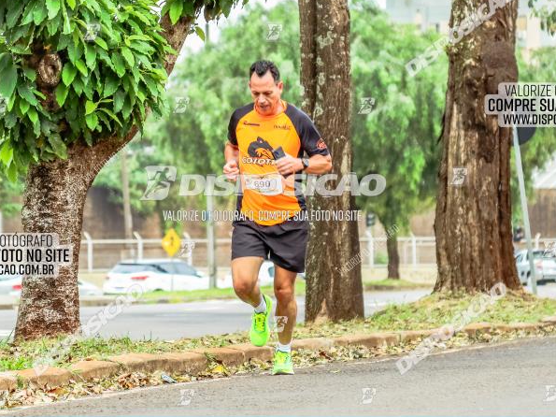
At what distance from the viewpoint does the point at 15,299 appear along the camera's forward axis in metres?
33.9

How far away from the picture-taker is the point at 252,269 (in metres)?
8.87

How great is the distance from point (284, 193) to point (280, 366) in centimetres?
142

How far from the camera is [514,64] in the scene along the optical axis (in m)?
15.6

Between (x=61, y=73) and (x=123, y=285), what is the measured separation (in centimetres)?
2681

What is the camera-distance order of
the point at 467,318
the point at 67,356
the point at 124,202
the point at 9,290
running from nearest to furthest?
the point at 67,356 < the point at 467,318 < the point at 9,290 < the point at 124,202

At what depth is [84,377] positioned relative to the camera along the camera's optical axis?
28.9 feet

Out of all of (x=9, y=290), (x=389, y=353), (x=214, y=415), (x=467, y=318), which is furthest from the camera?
(x=9, y=290)

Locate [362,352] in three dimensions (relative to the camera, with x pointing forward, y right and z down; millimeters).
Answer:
(11205, 739, 1268)

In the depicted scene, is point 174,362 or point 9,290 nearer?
point 174,362

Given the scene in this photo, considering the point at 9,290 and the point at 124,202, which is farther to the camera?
the point at 124,202

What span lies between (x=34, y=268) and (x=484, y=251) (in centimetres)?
652

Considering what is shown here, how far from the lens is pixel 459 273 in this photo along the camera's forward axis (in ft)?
50.3

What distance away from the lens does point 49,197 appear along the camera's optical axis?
427 inches

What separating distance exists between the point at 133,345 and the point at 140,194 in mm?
52235

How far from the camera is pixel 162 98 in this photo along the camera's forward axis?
1098cm

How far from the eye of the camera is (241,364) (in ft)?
33.3

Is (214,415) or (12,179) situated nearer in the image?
(214,415)

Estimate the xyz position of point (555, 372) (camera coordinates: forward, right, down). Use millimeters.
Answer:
(8997, 1956, 1156)

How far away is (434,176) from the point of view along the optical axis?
1521 inches

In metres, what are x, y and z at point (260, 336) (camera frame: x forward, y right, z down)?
(9.28, -0.13, 0.93)

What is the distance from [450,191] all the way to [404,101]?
21284mm

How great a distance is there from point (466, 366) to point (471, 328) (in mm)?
3160
